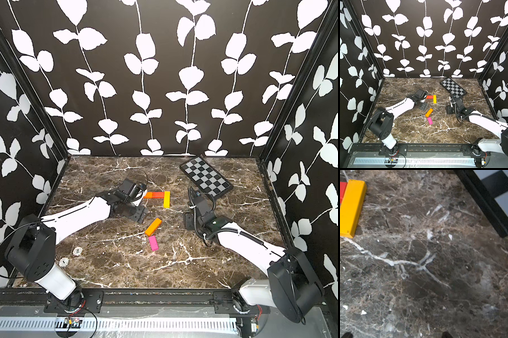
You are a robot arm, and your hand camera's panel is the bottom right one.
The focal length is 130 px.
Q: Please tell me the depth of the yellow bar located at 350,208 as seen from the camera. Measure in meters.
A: 0.20 meters or so.
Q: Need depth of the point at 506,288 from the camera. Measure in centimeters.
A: Roughly 20 centimeters.
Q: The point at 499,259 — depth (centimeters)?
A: Around 21 centimeters.
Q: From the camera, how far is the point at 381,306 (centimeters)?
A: Approximately 18 centimeters.
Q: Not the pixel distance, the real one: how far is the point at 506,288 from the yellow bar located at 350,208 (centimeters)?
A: approx 25 centimeters
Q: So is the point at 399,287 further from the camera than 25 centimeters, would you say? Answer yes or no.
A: no
